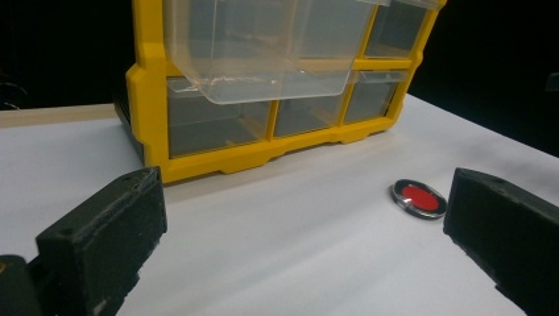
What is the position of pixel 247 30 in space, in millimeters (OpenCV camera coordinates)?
(-18, -71, 158)

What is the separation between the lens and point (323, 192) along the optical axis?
317 mm

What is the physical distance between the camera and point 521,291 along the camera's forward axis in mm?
69

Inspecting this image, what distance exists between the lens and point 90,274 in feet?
0.181

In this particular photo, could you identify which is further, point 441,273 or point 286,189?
point 286,189

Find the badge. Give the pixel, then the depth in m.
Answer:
(419, 198), 0.325 m

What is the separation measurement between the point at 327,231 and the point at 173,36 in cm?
20.5

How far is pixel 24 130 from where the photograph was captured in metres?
0.315

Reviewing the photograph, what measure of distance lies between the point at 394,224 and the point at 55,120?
411 mm

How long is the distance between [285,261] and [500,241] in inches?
7.02

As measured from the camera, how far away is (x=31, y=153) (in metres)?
0.286

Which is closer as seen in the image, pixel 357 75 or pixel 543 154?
pixel 357 75

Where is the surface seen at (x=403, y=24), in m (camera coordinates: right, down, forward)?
(0.166, -0.179, 0.378)

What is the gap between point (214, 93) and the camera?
16.6cm

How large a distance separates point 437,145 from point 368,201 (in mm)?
240

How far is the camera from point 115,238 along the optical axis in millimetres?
63

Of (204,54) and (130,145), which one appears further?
(130,145)

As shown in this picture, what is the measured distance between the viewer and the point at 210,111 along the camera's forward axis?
0.275 meters
